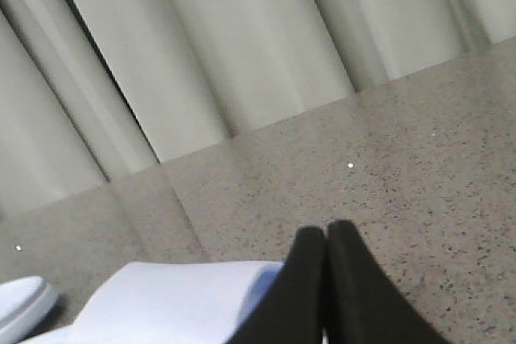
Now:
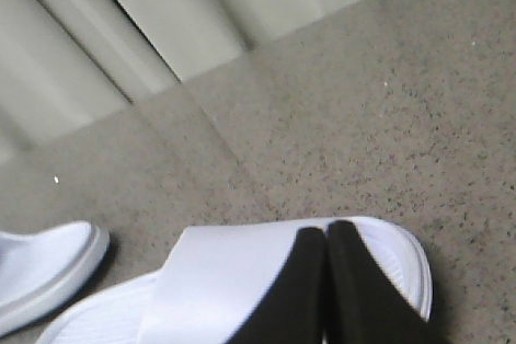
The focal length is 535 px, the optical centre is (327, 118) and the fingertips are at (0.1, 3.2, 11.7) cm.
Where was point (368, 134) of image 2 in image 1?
[327, 206]
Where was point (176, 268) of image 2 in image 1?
[112, 297]
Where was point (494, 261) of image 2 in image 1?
[425, 310]
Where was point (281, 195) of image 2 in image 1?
[235, 258]
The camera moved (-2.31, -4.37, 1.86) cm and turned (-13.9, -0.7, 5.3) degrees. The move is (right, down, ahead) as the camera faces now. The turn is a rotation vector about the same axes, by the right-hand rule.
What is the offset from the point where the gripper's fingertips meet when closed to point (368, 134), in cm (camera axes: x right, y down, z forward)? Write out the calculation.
Same point in image 1: (327, 206)
Lens distortion: small
With the camera's turn undone = (327, 206) rotated by (13.9, 0.7, -5.3) degrees = (336, 75)
Shift in y = 75 - 134 = -59 px
Pixels from centre = 75 - 118 = -43 px
Depth = (focal length * move down - pixels from centre * move ahead) / shift = (535 * (-4.37) - (-43) * 1.86) / (-59) = (-2337.95 - (-79.98)) / (-59) = -2257.97 / (-59) = 38.3 cm
Right of the camera = (x - centre x) * depth / focal length = (368 - 327) * 38.3 / 535 = 2.9 cm
Down from the camera = (y - centre y) * depth / focal length = (134 - 118) * 38.3 / 535 = 1.1 cm
Offset = (right, down, depth) - fingertips = (2.9, 1.1, 38.3) - (0.1, 3.2, 11.7) = (2.8, -2.1, 26.6) cm
Between the fingers? no
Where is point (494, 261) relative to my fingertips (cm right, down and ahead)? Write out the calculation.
Same point in image 1: (425, 310)
Lens distortion: small
With the camera's turn undone = (425, 310) rotated by (13.9, 0.7, -5.3) degrees = (437, 164)
Shift in y = 164 - 261 = -97 px
Pixels from centre = 164 - 118 = 46 px
Depth = (focal length * move down - pixels from centre * move ahead) / shift = (535 * (-4.37) - 46 * 1.86) / (-97) = (-2337.95 - 85.56) / (-97) = -2423.51 / (-97) = 25.0 cm
Right of the camera = (x - centre x) * depth / focal length = (494 - 327) * 25.0 / 535 = 7.8 cm
Down from the camera = (y - centre y) * depth / focal length = (261 - 118) * 25.0 / 535 = 6.7 cm
Offset = (right, down, depth) - fingertips = (7.8, 6.7, 25.0) - (0.1, 3.2, 11.7) = (7.7, 3.5, 13.3) cm
Between the fingers? no
